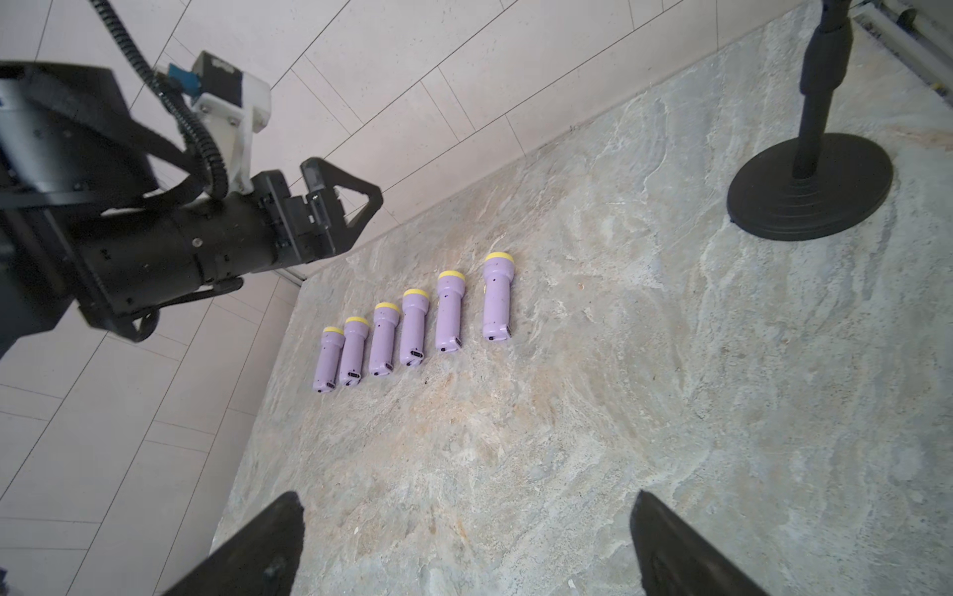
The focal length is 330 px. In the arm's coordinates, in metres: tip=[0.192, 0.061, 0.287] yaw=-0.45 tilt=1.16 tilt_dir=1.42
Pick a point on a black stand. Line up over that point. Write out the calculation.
Black stand: at (815, 183)
Where the gripper would land: (645, 545)
Gap right in the picture ~ 0.233 m
Gap up in the picture ~ 0.274 m
Picture right, in the arm's axes = (cos(yaw), sin(yaw)) = (cos(-0.45), sin(-0.45)) = (0.900, -0.435)
Picture up, in the arm's axes = (-sin(yaw), cos(yaw)) = (0.435, 0.900)
Move = gap right * picture right + gap up * picture up = 0.233 * (0.900, -0.435) + 0.274 * (0.435, 0.900) = (0.329, 0.145) m
Target = tip + move = (0.192, 0.061) + (0.329, 0.145) = (0.521, 0.206) m
Length of the move = sqrt(0.329**2 + 0.145**2) = 0.360 m
Lined up to begin with (within 0.02 m)? 0.360 >= 0.02, so no
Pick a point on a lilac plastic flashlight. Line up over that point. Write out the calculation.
Lilac plastic flashlight: at (498, 265)
Where the gripper would land: (645, 545)
Gap right in the picture ~ -0.105 m
Gap up in the picture ~ 0.328 m
Picture right, in the arm's axes = (cos(yaw), sin(yaw)) = (cos(-0.45), sin(-0.45)) = (0.900, -0.435)
Picture up, in the arm's axes = (-sin(yaw), cos(yaw)) = (0.435, 0.900)
Move = gap right * picture right + gap up * picture up = -0.105 * (0.900, -0.435) + 0.328 * (0.435, 0.900) = (0.048, 0.341) m
Target = tip + move = (0.192, 0.061) + (0.048, 0.341) = (0.240, 0.402) m
Length of the move = sqrt(0.048**2 + 0.341**2) = 0.344 m
Lined up to begin with (within 0.02 m)? 0.344 >= 0.02, so no
